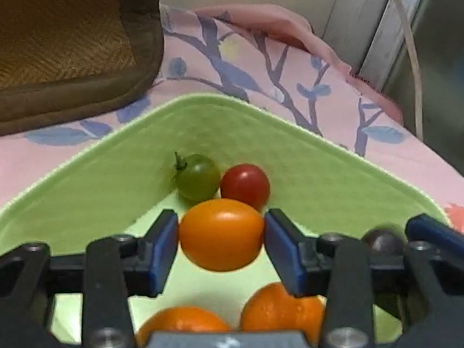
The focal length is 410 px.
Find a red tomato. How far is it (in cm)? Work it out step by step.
Position in the image: (245, 181)
Edges: (223, 175), (270, 192)
Size in pixels = sqrt((270 - 223)^2 + (192 - 175)^2) = 50 px
Actual size: about 2.7 cm
Depth = focal length * actual size / size in pixels = 410 * 2.7 / 50 = 22.1 cm
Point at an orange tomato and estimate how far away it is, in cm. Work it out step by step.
Position in the image: (218, 232)
Edges: (216, 271), (224, 199)
Size in pixels = sqrt((224 - 216)^2 + (271 - 199)^2) = 72 px
Actual size: about 2.5 cm
Depth = focal length * actual size / size in pixels = 410 * 2.5 / 72 = 14.2 cm
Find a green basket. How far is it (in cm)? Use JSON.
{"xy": [113, 188], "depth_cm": 19.1}
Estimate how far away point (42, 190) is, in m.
0.15
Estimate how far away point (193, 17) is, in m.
0.37
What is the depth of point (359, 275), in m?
0.08
